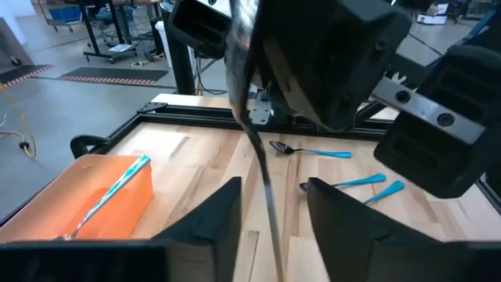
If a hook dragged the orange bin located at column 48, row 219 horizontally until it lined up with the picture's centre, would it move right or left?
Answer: right
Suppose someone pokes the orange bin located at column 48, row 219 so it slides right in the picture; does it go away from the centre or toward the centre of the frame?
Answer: toward the centre
